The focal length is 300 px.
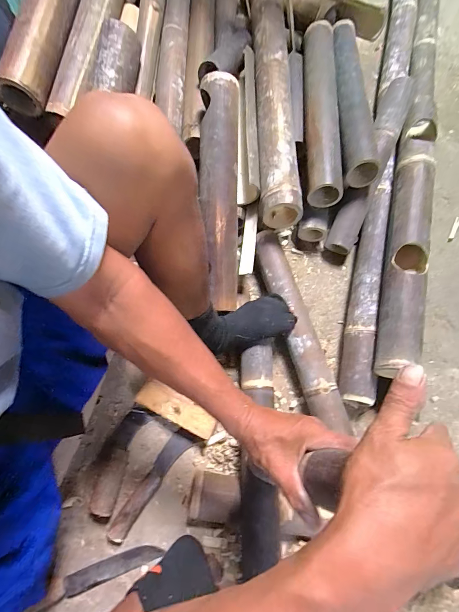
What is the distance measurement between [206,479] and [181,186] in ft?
1.659

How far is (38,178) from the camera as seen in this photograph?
0.742 ft

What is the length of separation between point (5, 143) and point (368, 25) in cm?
102.8

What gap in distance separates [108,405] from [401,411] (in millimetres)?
574

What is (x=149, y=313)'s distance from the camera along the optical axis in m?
0.319

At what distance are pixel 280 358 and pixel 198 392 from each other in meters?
0.368

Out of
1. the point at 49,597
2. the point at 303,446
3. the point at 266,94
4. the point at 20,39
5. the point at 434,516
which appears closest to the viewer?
the point at 434,516

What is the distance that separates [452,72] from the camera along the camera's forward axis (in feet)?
3.155

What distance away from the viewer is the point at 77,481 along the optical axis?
0.567m

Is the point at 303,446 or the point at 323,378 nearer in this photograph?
the point at 303,446

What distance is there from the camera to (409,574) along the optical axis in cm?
16.4

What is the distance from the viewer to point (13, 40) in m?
0.616

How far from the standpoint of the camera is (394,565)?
164 millimetres

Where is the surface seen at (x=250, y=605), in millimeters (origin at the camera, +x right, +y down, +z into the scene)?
(12, 176, 169)

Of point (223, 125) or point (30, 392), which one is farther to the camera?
point (223, 125)

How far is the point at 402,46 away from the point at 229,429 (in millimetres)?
1126

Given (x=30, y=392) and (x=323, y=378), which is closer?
(x=30, y=392)

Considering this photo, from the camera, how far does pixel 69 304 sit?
11.83 inches

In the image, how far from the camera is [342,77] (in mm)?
771

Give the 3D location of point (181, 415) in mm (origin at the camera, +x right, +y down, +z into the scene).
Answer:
(-96, 219, 588)

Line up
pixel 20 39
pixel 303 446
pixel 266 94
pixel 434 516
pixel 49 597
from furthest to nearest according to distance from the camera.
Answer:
pixel 266 94
pixel 20 39
pixel 49 597
pixel 303 446
pixel 434 516

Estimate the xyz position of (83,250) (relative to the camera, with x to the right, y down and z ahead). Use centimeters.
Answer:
(-12.5, -4.7, 26.2)

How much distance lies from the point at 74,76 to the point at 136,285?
617mm
